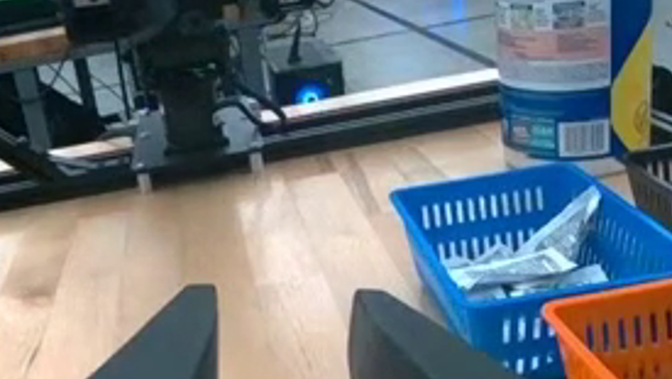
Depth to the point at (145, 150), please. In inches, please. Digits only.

28.9

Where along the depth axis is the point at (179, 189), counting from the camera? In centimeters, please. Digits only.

73.1

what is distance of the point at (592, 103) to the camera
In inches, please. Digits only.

23.3

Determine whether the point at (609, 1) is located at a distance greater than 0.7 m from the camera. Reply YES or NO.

NO

